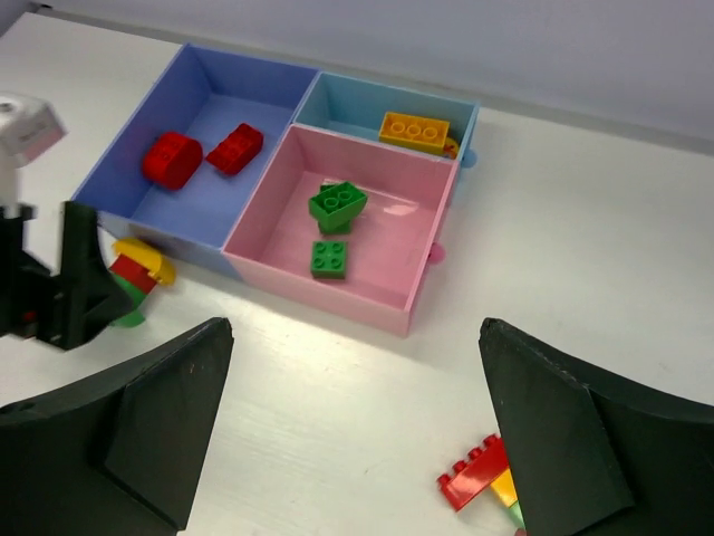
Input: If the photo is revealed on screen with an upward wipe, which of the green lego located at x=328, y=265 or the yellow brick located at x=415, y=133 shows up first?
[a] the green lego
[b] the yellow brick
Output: a
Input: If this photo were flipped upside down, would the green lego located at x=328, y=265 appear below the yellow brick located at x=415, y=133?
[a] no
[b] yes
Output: a
